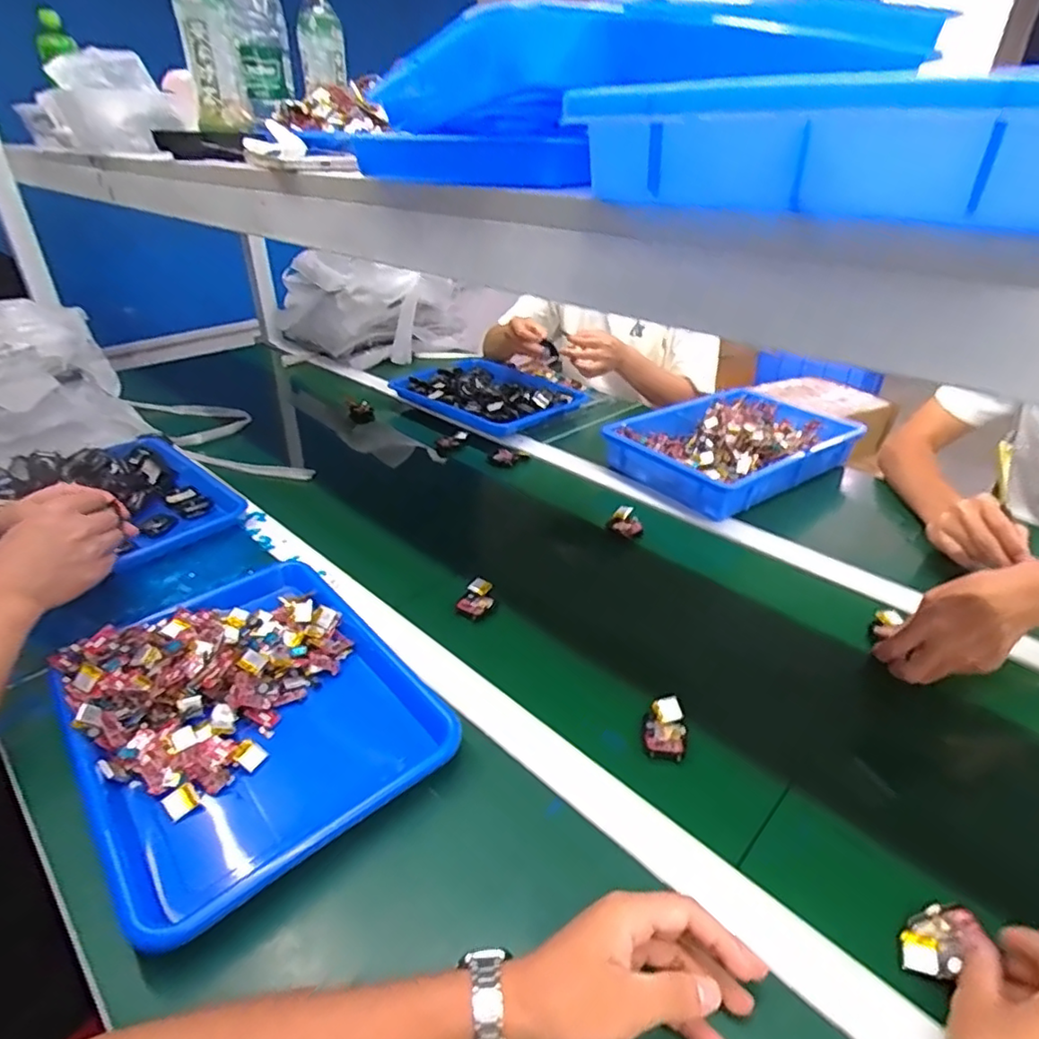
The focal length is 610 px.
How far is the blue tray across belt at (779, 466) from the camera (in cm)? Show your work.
Endpoints: (638, 482), (858, 424)
True size ≈ 36.6 cm
Size in pixels = sqrt((858 - 638)^2 + (482 - 424)^2) = 228 px
Distance = focal length * true size / size in pixels = 610 * 36.6 / 228 = 97.9 cm
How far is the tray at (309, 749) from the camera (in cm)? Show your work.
Endpoints: (122, 930), (445, 704)
True size ≈ 34.5 cm
Size in pixels = sqrt((445 - 122)^2 + (930 - 704)^2) = 394 px
Distance = focal length * true size / size in pixels = 610 * 34.5 / 394 = 53.4 cm
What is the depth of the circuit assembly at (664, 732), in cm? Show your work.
Endpoints: (664, 695), (664, 759)
True size ≈ 5.6 cm
Size in pixels = 759 - 695 = 64 px
Distance = focal length * true size / size in pixels = 610 * 5.6 / 64 = 53.4 cm
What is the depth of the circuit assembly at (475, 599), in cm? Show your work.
Endpoints: (489, 582), (466, 618)
True size ≈ 4.8 cm
Size in pixels = sqrt((489 - 466)^2 + (618 - 582)^2) = 43 px
Distance = focal length * true size / size in pixels = 610 * 4.8 / 43 = 68.1 cm
